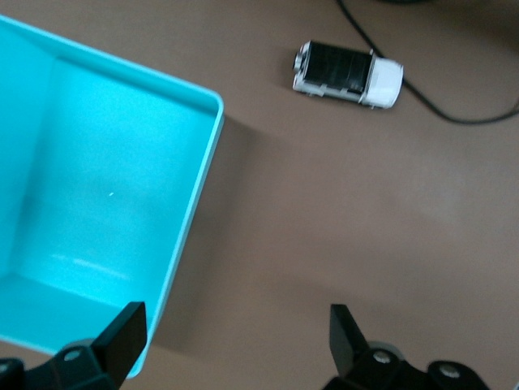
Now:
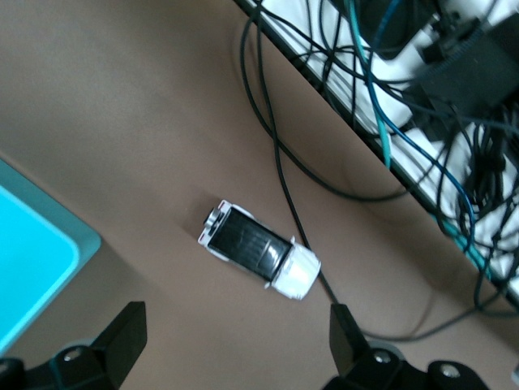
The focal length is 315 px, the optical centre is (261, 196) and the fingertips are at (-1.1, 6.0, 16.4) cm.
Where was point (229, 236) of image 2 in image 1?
[317, 64]
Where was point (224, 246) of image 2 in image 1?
[315, 74]
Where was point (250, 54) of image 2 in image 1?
out of view
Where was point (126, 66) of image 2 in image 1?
out of view
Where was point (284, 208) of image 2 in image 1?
[355, 36]
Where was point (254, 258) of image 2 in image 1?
[342, 77]
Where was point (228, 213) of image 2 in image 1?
[309, 49]
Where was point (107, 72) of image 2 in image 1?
out of view
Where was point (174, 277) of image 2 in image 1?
[286, 125]
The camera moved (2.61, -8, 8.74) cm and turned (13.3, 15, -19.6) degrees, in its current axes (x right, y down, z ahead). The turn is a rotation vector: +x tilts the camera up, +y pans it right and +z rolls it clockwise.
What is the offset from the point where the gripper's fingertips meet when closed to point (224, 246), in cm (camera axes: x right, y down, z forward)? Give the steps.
Same point in image 1: (315, 74)
Lens distortion: small
Corrected for the turn = (315, 74) rotated by (-13.3, -15, 19.6) degrees = (256, 163)
Shift in y = 163 − 246 = -83 px
Pixels from centre = 163 − 196 = -33 px
Depth = (focal length × move down − pixels from centre × move ahead) / shift = (315 × (-8) − (-33) × 8.74) / (-83) = (-2520 − (-288.42)) / (-83) = -2231.58 / (-83) = 26.9 cm
Right of the camera = (x − centre x) × depth / focal length = (224 − 261) × 26.9 / 315 = -3.2 cm
Down from the camera = (y − centre y) × depth / focal length = (246 − 196) × 26.9 / 315 = 4.3 cm
Offset = (right, down, depth) − fingertips = (-3.2, 4.3, 26.9) − (-1.1, 6.0, 16.4) = (-2.1, -1.7, 10.5) cm
Between the fingers? no
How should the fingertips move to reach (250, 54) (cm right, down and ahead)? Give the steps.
Same point in image 1: out of view, so can't triangulate
Depth by eye ≈ 32.7 cm
Right of the camera = (x − centre x) × depth / focal length = (250 − 261) × 32.7 / 315 = -1.1 cm
Down from the camera = (y − centre y) × depth / focal length = (54 − 196) × 32.7 / 315 = -14.7 cm
Offset = (right, down, depth) − fingertips = (-1.1, -14.7, 32.7) − (-1.1, 6.0, 16.4) = (0.0, -20.7, 16.3) cm
Between the fingers? no
